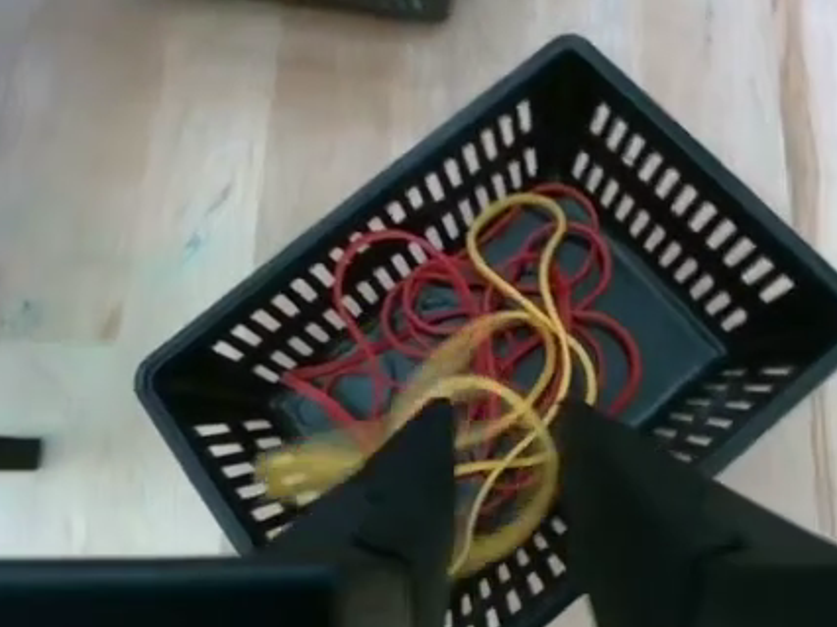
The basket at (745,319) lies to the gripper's right.
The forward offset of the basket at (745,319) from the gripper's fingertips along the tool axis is 0.091 m.
